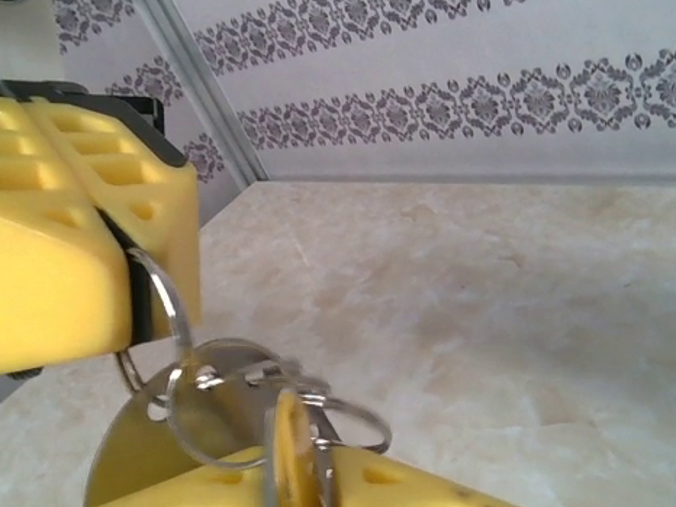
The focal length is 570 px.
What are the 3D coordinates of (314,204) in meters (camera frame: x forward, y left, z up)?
(0.763, 0.033, 0.065)

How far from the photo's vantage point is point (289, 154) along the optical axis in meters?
0.88

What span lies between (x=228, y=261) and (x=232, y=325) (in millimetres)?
147

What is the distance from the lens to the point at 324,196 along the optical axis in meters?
0.77

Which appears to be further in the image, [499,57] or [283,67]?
[283,67]

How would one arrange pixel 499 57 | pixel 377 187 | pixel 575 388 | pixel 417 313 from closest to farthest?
pixel 575 388
pixel 417 313
pixel 499 57
pixel 377 187

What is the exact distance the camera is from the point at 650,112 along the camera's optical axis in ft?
1.68

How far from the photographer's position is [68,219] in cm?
8.5

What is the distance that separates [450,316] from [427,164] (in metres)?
0.29

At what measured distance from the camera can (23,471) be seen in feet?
1.80

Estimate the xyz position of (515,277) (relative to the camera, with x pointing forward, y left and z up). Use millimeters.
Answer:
(489, -149, -20)

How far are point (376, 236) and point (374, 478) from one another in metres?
0.56

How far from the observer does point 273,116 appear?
2.773 feet

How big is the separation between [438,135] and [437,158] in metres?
0.03

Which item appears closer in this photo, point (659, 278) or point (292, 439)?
point (292, 439)

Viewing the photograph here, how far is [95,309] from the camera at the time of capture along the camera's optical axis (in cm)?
8.2

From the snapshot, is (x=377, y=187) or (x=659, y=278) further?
(x=377, y=187)

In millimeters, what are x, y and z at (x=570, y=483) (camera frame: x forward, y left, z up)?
(331, -133, -131)

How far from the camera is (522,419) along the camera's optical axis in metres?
0.38

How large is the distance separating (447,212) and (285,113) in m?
0.33

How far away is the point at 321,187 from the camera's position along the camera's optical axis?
79.6 centimetres

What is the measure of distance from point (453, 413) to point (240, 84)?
61.7cm

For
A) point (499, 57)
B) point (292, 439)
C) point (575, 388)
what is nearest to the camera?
point (292, 439)
